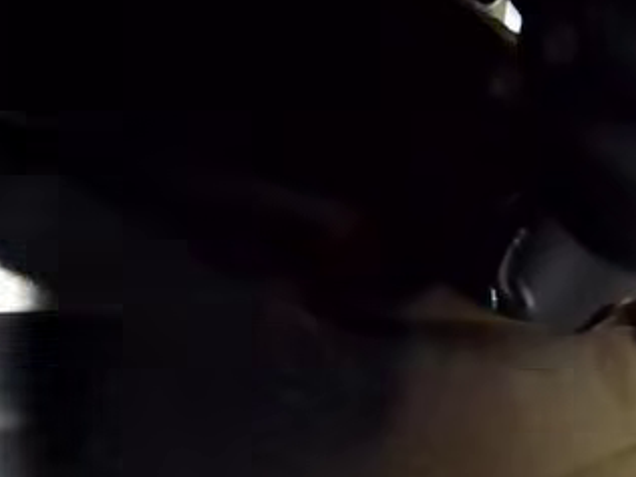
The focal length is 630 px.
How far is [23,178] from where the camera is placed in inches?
3.70

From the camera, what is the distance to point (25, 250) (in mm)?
89

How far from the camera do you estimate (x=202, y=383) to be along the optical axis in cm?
9.3

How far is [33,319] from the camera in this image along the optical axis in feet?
0.28

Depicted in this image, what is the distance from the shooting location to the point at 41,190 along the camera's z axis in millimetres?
95

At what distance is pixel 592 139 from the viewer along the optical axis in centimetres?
7.6

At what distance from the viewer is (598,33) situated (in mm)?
68

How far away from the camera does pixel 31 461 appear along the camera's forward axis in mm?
77

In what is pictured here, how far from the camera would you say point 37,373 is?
0.270ft
